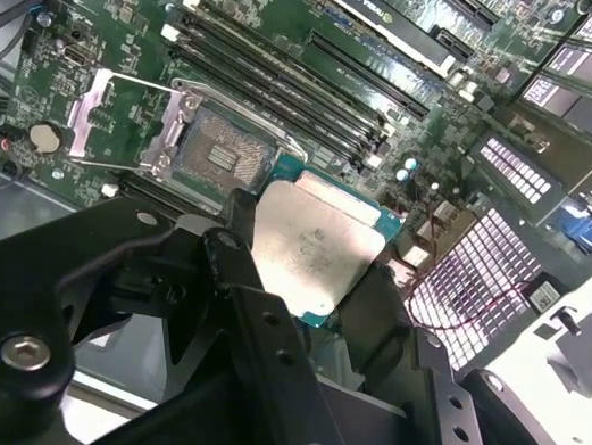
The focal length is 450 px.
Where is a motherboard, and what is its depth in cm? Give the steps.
Position in the image: (185, 97)
Opposite edges: (9, 106), (494, 106)
Apparent span = 494 - 9 = 485 px
Physical span: about 30.6 cm
Distance from the camera = focal length * physical span / apparent span = 450 * 30.6 / 485 = 28.4 cm
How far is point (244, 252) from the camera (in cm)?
11.0
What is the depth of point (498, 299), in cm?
23.9
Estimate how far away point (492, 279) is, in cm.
25.5
